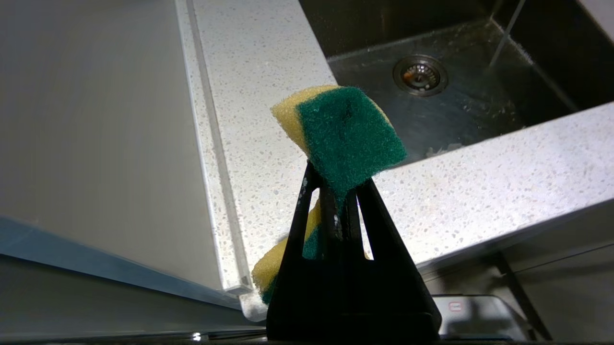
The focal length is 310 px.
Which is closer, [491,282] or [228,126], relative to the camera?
[228,126]

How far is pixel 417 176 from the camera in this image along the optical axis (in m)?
0.319

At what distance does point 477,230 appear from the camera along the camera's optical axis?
0.965 feet

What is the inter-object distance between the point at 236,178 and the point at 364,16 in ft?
1.585

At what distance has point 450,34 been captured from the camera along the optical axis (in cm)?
70.4

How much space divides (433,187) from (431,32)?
0.539 metres

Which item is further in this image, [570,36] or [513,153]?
[570,36]

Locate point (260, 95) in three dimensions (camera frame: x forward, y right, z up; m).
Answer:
(0.370, -0.056, 0.096)

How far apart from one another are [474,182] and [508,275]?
0.912 meters

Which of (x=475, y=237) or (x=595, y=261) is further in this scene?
(x=595, y=261)

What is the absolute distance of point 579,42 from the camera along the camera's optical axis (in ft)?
1.817

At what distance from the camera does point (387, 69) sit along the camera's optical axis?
2.209 ft

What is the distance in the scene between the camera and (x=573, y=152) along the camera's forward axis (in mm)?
324

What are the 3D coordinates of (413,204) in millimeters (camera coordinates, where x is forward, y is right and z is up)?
(307, 105, -28)

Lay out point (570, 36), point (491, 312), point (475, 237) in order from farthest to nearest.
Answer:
1. point (491, 312)
2. point (570, 36)
3. point (475, 237)

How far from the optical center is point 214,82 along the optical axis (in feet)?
1.246

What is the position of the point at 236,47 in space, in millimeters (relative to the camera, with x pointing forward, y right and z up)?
(407, -93, 169)

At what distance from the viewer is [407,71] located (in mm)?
668

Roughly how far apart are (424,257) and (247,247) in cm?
16.6

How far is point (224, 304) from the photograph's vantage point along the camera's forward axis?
0.275 metres

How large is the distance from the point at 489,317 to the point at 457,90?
1.938ft

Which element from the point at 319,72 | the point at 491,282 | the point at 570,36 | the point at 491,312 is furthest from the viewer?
the point at 491,282

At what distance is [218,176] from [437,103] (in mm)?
510
